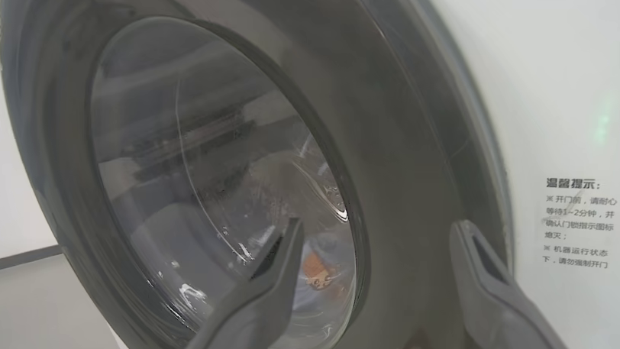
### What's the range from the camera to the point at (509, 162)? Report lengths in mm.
160

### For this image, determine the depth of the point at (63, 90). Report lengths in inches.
12.8

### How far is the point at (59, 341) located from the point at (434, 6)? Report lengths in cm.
116.5

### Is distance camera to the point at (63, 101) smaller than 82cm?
yes

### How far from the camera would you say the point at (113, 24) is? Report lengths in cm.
27.0

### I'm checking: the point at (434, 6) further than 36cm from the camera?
no

